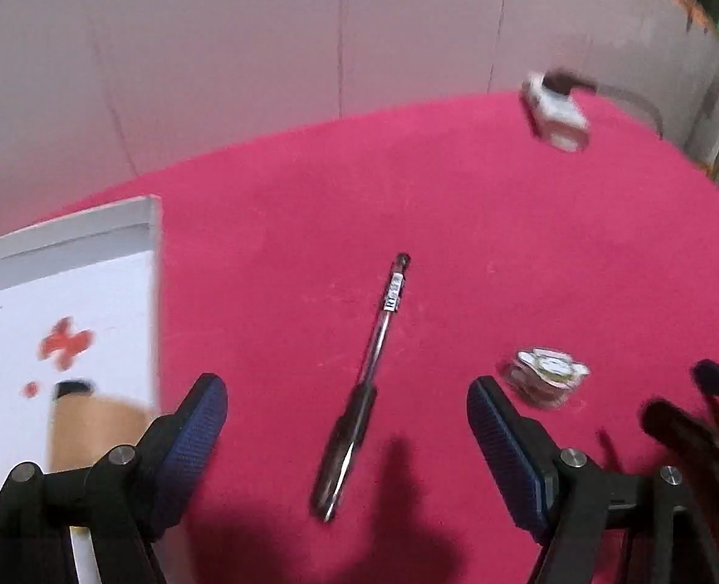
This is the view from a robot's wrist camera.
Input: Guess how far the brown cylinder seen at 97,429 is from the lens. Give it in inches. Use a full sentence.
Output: The brown cylinder seen at 97,429 sits 4.1 inches from the camera.
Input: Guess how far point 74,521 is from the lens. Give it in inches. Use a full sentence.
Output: Point 74,521 sits 2.1 inches from the camera.
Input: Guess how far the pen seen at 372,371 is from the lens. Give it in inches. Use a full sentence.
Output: The pen seen at 372,371 sits 7.0 inches from the camera.
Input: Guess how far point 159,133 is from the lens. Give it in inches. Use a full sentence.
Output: Point 159,133 sits 10.0 inches from the camera.
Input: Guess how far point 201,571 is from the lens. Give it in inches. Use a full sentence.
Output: Point 201,571 sits 4.6 inches from the camera.
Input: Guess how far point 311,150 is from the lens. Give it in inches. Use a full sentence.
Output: Point 311,150 sits 11.4 inches from the camera.
